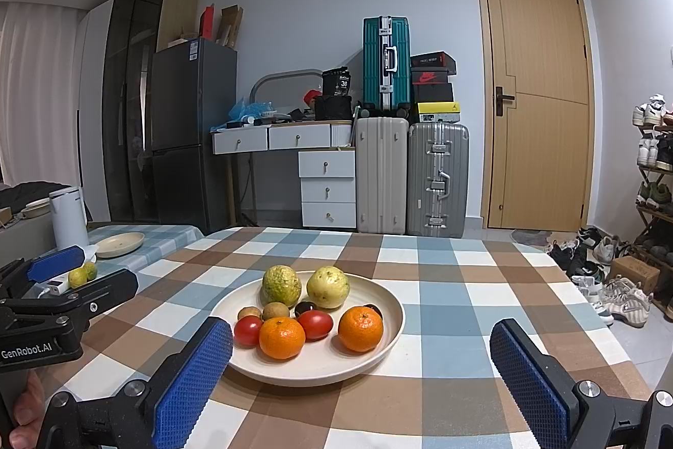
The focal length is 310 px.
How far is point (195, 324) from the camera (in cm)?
32.5
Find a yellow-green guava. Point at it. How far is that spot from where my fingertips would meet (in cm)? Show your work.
Where the fingertips would meet: pixel (364, 322), depth ≈ 12.9 cm
Yellow-green guava: pixel (329, 288), depth ≈ 34.4 cm
Forward = object depth - fingertip depth = 34.4 - 12.9 = 21.5 cm
Right of the fingertips ≈ -3.7 cm
Down from the fingertips ≈ 2.2 cm
Total distance = √(forward² + right² + down²) = √(21.5² + (-3.7)² + 2.2²) = 21.9 cm
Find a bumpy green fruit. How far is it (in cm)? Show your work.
Location: (281, 283)
Opposite edges: (262, 280), (301, 290)
Size in pixels = √((301 - 262)² + (290 - 280)²) = 40 px
True size ≈ 4.8 cm
Depth = focal length × true size / size in pixels = 310 × 4.8 / 40 = 37.2 cm
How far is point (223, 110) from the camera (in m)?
2.118
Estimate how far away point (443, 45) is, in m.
2.010
